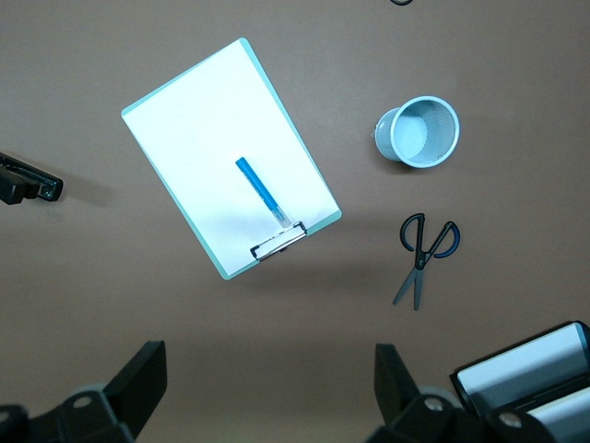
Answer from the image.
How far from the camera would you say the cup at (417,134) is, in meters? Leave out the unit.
0.54
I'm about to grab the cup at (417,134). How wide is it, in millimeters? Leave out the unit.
109
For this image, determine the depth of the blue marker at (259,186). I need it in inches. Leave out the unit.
22
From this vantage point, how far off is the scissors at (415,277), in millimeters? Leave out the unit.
590
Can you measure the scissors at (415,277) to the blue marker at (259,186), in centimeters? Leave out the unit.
29
